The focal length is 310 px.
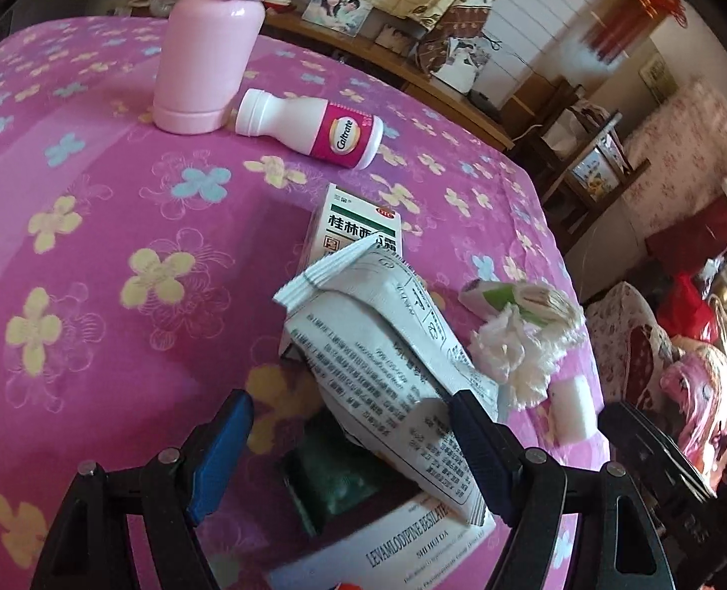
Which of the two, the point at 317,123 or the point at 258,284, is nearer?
the point at 258,284

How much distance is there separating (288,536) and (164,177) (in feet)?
0.681

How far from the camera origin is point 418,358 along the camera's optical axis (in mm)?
111

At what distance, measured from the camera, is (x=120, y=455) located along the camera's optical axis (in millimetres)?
78

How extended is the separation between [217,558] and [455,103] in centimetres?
141.6

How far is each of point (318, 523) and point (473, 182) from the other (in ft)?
1.372

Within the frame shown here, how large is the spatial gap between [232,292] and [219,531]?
11.0 centimetres

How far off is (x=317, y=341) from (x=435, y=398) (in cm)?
4.9

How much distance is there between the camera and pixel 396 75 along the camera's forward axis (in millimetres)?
1046

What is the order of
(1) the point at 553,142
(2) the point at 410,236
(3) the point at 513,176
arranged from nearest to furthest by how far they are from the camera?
(2) the point at 410,236 → (3) the point at 513,176 → (1) the point at 553,142

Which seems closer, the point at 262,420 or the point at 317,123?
the point at 262,420

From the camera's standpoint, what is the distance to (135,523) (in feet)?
0.218

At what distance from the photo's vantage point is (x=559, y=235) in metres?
1.258

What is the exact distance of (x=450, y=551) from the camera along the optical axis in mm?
100

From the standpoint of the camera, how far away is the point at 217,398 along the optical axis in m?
0.112

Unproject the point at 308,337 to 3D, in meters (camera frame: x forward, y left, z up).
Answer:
(0.104, 0.019, -0.015)

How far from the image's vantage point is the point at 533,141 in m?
1.251

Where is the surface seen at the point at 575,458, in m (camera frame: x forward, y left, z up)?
(0.207, -0.202, -0.148)

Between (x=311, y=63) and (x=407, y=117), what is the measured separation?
187 mm

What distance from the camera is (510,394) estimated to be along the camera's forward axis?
0.588ft

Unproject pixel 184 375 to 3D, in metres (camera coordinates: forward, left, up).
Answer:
(0.109, 0.074, -0.033)

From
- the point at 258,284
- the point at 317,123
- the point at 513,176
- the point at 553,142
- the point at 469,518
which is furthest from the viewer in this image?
the point at 553,142

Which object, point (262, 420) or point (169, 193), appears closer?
point (262, 420)
